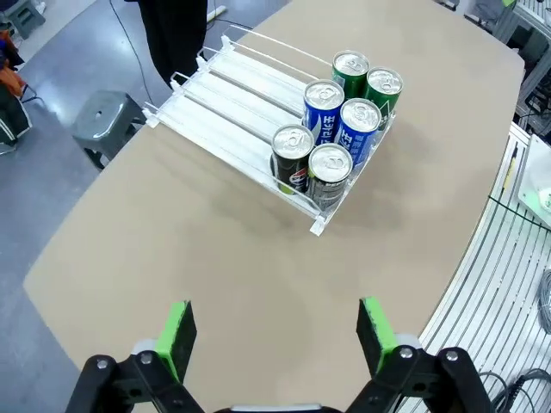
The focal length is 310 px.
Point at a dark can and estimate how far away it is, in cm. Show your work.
Position in the image: (294, 139)
Edge pixels: (273, 154), (307, 160)
Size in pixels = sqrt((307 - 273)**2 + (160 - 154)**2) = 35 px
Physical size ~ 4.2 cm
Distance from the camera = focal length * physical size / size in pixels = 310 * 4.2 / 35 = 37.2 cm
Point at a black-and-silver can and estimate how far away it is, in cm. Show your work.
Position in the image: (330, 163)
Edge pixels: (309, 176), (348, 176)
Size in pixels = 348 - 309 = 39 px
Physical size ~ 4.6 cm
Distance from the camera = focal length * physical size / size in pixels = 310 * 4.6 / 39 = 36.6 cm
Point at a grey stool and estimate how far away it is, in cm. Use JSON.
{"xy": [102, 128], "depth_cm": 111.9}
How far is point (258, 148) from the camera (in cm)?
50.6
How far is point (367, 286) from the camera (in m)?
0.433
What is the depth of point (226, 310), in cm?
43.1
